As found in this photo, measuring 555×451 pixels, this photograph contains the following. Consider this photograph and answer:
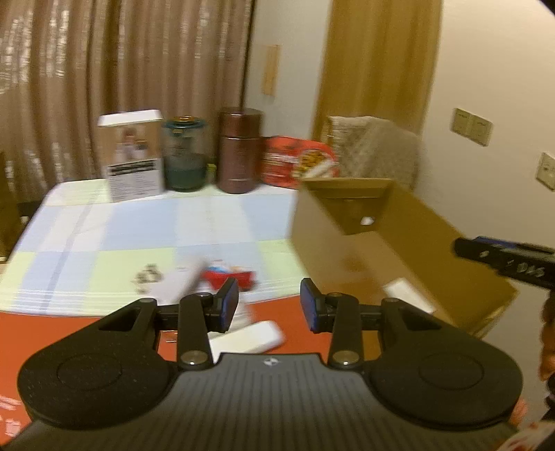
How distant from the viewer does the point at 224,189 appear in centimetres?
61.1

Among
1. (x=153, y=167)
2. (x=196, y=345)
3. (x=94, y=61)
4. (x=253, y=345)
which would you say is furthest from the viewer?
(x=94, y=61)

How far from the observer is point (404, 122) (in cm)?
83.1

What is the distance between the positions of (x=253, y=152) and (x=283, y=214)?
16.2 centimetres

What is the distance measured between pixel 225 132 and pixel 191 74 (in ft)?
2.99

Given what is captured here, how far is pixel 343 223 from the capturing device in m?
0.50

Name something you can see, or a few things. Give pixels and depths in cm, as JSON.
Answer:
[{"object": "brown canister", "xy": [239, 150], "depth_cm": 56.7}, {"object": "white flat box", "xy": [183, 282], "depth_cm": 32.3}, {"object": "open cardboard box", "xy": [399, 249], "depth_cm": 47.3}, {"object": "teal jar", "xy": [185, 156], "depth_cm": 54.8}, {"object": "white carton", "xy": [133, 156], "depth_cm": 48.8}, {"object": "red snack bag", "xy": [298, 161], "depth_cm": 64.3}]

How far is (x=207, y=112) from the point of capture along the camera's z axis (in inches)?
53.27

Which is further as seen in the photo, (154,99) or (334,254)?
(154,99)

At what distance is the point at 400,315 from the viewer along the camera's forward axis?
0.08m

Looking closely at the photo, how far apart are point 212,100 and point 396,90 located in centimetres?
100.4

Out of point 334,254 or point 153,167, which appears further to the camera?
point 153,167

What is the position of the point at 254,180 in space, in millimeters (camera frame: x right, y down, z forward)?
(-39, -97, 632)

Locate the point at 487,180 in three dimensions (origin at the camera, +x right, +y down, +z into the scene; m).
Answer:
(0.728, -0.133, 0.635)

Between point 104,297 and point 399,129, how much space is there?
3.041 feet

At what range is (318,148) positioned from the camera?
0.63 metres

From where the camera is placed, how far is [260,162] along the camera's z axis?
65.5cm

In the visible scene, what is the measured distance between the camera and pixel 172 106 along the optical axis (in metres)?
1.26
